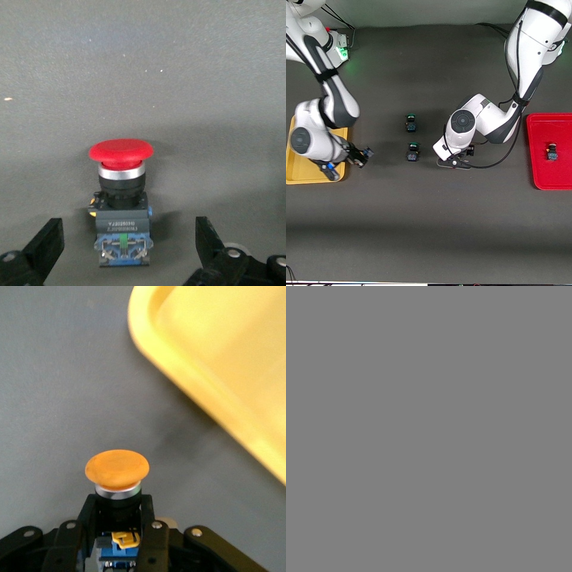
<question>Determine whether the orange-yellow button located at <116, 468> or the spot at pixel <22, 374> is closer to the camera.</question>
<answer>the orange-yellow button located at <116, 468></answer>
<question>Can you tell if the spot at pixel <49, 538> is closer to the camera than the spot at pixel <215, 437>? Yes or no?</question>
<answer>yes</answer>
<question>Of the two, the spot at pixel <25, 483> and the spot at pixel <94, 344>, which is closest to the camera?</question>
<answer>the spot at pixel <94, 344></answer>
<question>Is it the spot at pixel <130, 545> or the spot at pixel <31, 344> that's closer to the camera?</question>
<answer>the spot at pixel <130, 545></answer>
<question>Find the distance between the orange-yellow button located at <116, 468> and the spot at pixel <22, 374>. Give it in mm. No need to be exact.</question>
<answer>142 mm</answer>
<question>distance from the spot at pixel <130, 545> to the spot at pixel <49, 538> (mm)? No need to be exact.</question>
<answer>48 mm</answer>
